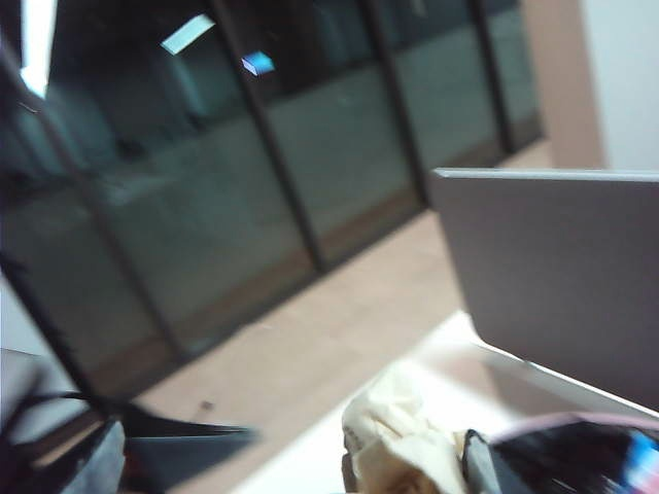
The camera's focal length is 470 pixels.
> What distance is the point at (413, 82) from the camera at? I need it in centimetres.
The camera is 341.1 centimetres from the point at (413, 82).
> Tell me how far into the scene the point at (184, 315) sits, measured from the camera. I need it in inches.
108.3 inches from the camera.
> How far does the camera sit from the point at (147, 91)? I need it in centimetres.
Looks like 252.7 centimetres.
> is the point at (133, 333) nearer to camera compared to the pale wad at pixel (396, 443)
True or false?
False
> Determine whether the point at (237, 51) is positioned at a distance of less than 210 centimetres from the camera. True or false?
False
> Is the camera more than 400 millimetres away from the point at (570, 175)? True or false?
True
